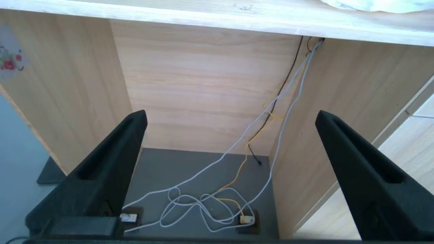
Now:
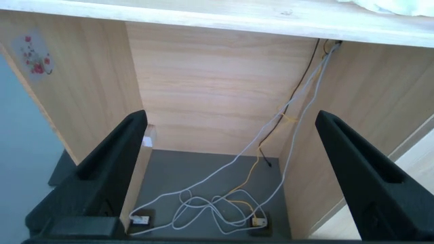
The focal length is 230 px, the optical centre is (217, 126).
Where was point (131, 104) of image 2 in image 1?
[117, 103]
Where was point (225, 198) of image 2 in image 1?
[213, 196]
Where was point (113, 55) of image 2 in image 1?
[96, 53]
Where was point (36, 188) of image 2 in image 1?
[25, 187]
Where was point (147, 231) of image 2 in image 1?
[135, 229]
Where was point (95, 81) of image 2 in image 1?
[75, 79]
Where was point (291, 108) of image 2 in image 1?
[278, 105]
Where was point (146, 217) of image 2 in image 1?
[134, 215]
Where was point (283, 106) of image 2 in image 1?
[269, 104]
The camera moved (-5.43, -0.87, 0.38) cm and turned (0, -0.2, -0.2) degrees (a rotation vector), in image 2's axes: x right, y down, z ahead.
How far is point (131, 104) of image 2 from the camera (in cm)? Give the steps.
Match in image 1: (117, 103)
Lens distortion: small
Corrected for the turn = (117, 103) rotated by (0, 0.2, 0.2) degrees = (118, 103)
Disparity in x = 118 - 131 = -13 px
Pixels from centre = 118 - 217 = -99 px
Depth = (focal length * move right - pixels from centre * move ahead) / disparity = (230 * (-5.43) - (-99) * 0.38) / (-13) = (-1248.9 - (-37.62)) / (-13) = -1211.28 / (-13) = 93.2 cm
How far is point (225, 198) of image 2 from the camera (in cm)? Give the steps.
Match in image 1: (213, 196)
Lens distortion: small
Corrected for the turn = (213, 196) rotated by (0, 0.2, 0.2) degrees = (214, 196)
Disparity in x = 214 - 225 = -11 px
Pixels from centre = 214 - 217 = -3 px
Depth = (focal length * move right - pixels from centre * move ahead) / disparity = (230 * (-5.43) - (-3) * 0.38) / (-11) = (-1248.9 - (-1.14)) / (-11) = -1247.76 / (-11) = 113.4 cm
